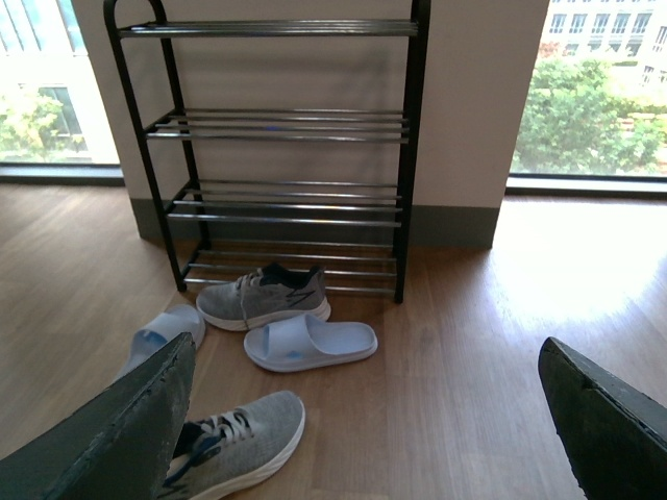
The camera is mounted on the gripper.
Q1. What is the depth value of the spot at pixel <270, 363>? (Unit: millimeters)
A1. roughly 723 millimeters

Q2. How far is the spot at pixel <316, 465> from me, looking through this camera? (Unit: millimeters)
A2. roughly 601 millimeters

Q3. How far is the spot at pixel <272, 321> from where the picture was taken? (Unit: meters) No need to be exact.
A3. roughly 0.79 meters

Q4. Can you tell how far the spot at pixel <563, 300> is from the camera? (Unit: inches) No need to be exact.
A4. roughly 36 inches

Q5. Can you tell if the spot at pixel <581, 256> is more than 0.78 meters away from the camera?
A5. yes

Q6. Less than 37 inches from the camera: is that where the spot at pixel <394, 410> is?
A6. yes

